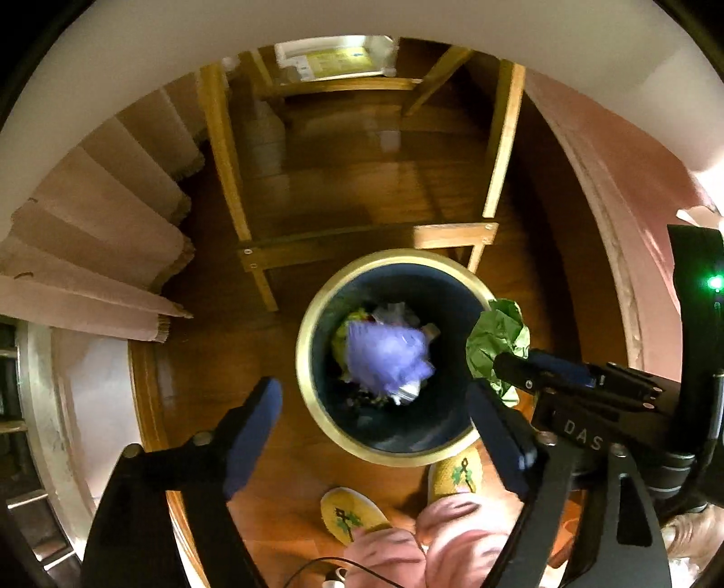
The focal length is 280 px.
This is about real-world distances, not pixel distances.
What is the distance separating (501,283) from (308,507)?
615 millimetres

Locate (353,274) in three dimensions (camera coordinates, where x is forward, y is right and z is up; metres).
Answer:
(0.290, -0.020, 0.035)

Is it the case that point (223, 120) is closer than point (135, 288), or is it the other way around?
point (223, 120)

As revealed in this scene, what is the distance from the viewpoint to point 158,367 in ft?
1.501

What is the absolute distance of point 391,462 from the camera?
0.855ft

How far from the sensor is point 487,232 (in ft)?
1.410

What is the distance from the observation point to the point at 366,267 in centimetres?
29.4

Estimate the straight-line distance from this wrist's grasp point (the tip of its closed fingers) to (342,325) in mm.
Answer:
284

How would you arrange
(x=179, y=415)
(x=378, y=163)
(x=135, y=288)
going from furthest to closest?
(x=378, y=163), (x=179, y=415), (x=135, y=288)

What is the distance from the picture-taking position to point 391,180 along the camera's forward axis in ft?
1.948

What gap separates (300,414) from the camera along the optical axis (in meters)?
0.477

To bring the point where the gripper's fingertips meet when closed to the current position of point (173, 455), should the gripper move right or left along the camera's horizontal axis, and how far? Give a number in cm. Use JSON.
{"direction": "left", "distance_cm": 5.5}

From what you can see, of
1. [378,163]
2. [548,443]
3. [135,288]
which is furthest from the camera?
[378,163]

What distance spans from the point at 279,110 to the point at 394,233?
51.1 cm

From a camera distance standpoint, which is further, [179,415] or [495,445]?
[179,415]

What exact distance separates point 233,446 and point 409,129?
77.0 cm

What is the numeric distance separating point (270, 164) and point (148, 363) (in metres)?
0.536

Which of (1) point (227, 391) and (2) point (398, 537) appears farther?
(1) point (227, 391)

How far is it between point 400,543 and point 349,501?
0.429ft

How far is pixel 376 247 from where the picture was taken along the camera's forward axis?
41.4 cm

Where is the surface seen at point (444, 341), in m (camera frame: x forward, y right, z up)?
(0.421, 0.111, -0.051)

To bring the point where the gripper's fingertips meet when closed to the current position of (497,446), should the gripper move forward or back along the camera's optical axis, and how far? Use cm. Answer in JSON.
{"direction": "back", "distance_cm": 5.9}

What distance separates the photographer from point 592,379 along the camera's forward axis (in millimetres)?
125

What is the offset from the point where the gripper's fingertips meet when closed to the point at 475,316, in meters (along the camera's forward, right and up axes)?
(0.193, 0.125, 0.024)

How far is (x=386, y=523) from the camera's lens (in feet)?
1.383

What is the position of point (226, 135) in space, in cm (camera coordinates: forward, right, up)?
(25.8, -17.7, 21.0)

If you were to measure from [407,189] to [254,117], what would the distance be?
0.496m
